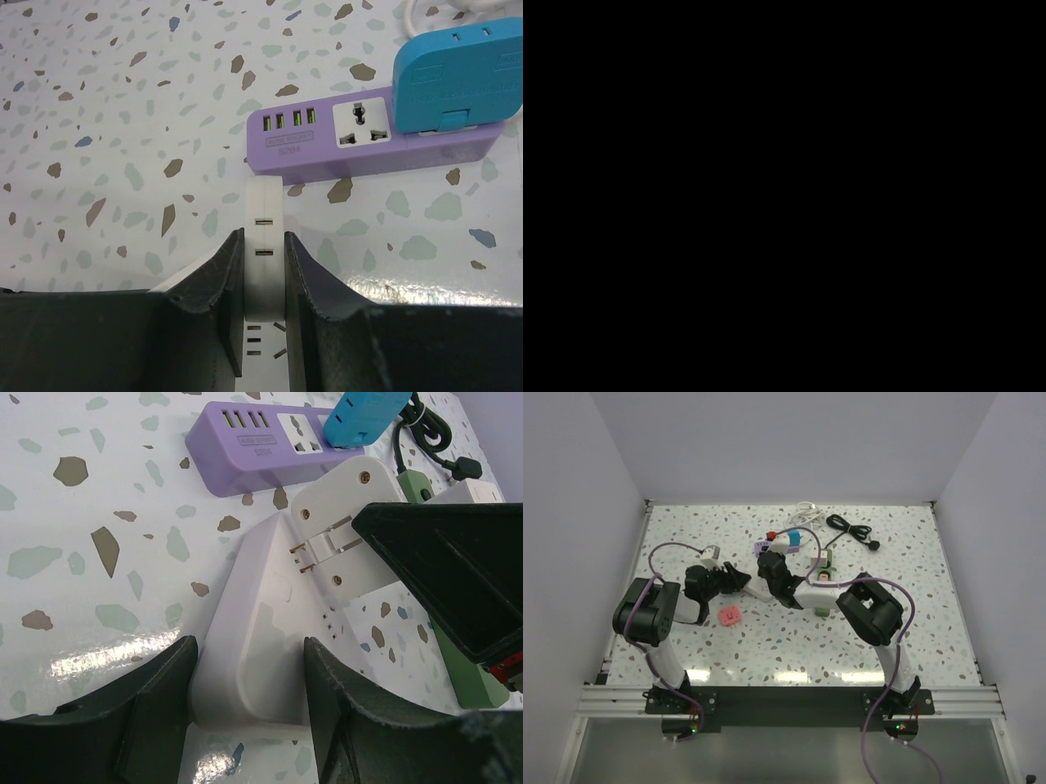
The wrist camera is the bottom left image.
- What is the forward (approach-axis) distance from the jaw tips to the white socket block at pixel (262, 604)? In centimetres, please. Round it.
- About 1 cm
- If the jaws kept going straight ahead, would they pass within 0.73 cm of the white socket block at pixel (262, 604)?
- No
